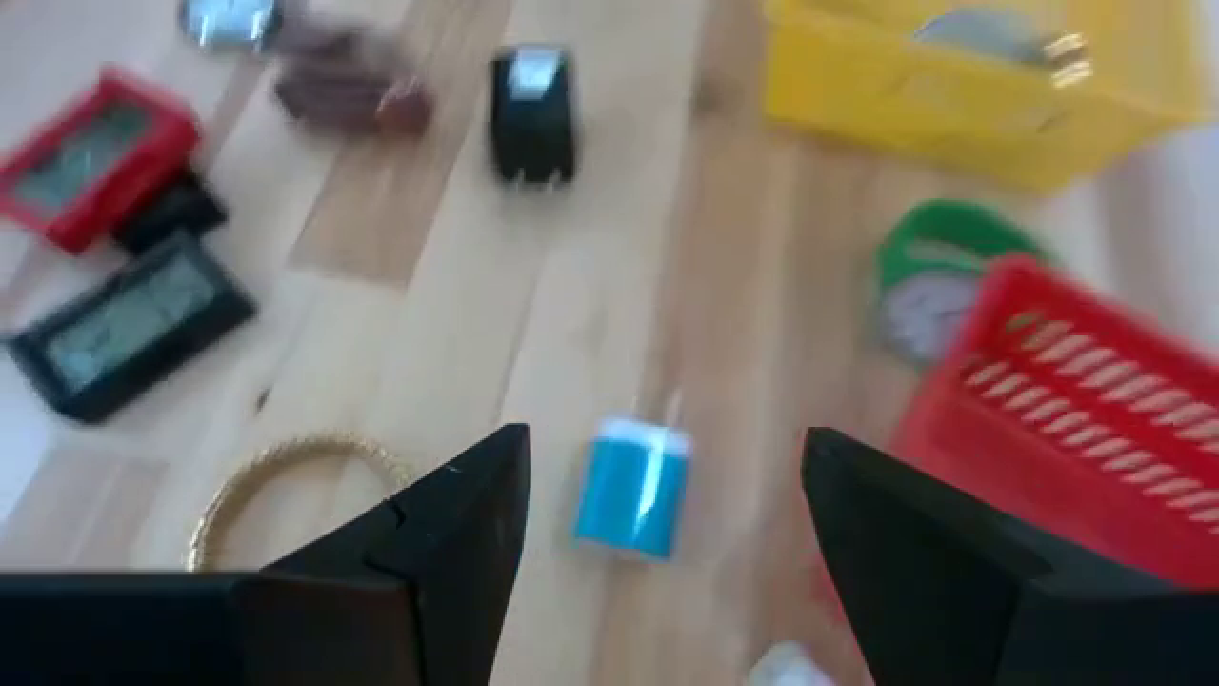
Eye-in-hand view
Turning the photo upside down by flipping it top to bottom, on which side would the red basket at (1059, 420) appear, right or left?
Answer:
right
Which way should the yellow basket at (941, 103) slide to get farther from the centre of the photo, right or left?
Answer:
right
